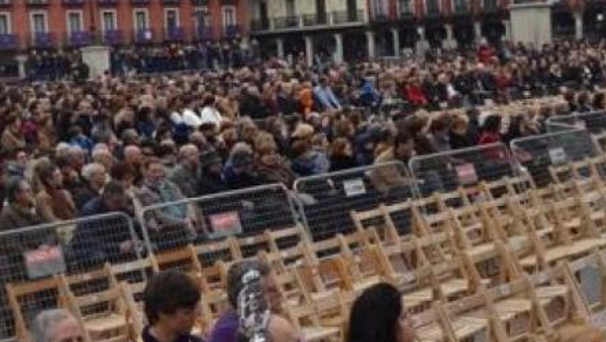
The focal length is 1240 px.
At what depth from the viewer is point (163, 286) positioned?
558cm

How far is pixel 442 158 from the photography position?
1226 centimetres

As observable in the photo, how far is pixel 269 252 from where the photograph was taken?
9.63 m

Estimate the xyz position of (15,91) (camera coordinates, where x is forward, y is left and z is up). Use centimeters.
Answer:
(2546, 599, 165)

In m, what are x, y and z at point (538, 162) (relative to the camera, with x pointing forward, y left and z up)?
(13.40, -2.50, 0.09)

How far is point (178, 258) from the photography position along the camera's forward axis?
9231 mm

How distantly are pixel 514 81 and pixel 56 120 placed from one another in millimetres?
13182

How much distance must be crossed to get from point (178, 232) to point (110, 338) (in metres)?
1.69

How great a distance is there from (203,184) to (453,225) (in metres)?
2.84

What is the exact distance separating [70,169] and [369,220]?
281cm

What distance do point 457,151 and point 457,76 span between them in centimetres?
1509

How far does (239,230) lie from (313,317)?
2.06m

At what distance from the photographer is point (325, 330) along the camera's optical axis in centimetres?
789

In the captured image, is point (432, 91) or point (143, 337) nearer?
point (143, 337)

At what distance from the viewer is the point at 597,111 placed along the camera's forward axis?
16864 mm

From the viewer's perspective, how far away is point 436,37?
6778cm

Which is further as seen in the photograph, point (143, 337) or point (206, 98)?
point (206, 98)

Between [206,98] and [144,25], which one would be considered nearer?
[206,98]

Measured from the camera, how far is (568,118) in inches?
646

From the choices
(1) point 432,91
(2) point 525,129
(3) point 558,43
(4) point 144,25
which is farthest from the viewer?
(4) point 144,25

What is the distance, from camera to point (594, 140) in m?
14.4

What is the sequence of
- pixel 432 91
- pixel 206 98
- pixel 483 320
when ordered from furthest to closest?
pixel 432 91 > pixel 206 98 > pixel 483 320

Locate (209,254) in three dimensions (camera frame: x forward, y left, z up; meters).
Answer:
(9.86, 0.75, -0.66)
